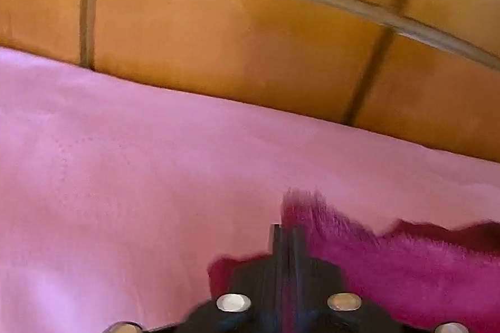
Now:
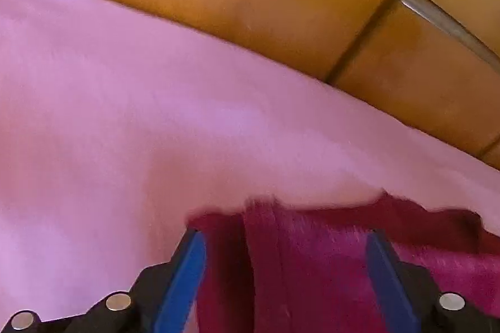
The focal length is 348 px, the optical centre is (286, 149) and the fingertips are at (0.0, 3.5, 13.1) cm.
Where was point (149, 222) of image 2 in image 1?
[179, 273]
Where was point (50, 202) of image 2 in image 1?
[97, 261]
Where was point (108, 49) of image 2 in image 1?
[133, 129]
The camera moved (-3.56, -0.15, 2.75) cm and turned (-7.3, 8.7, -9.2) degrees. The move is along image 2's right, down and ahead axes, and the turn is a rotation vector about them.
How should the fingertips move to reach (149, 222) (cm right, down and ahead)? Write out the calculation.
In image 1: (179, 273)
Lens distortion: large, but it mostly cancels out here
Corrected for the turn = (179, 273) rotated by (7.3, -8.7, 9.2) degrees = (107, 208)
Shift in x = 107 - 149 = -42 px
Pixels from centre = 107 - 286 = -179 px
Depth = (focal length * move right - pixels from centre * move ahead) / shift = (348 * (-3.56) - (-179) * 2.75) / (-42) = (-1238.88 - (-492.25)) / (-42) = -746.63 / (-42) = 17.8 cm
Right of the camera ~ -7.5 cm
Down from the camera ~ 4.0 cm
Offset = (right, down, depth) - fingertips = (-7.5, 4.0, 17.8) - (0.0, 3.5, 13.1) = (-7.5, 0.5, 4.7) cm
Between the fingers? no
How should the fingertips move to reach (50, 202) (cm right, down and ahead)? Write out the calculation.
In image 1: (97, 261)
Lens distortion: too large to triangulate
Estimated depth ~ 15.5 cm
Right of the camera ~ -12.7 cm
Down from the camera ~ 2.9 cm
Offset = (right, down, depth) - fingertips = (-12.7, 2.9, 15.5) - (0.0, 3.5, 13.1) = (-12.7, -0.6, 2.4) cm
Between the fingers? no
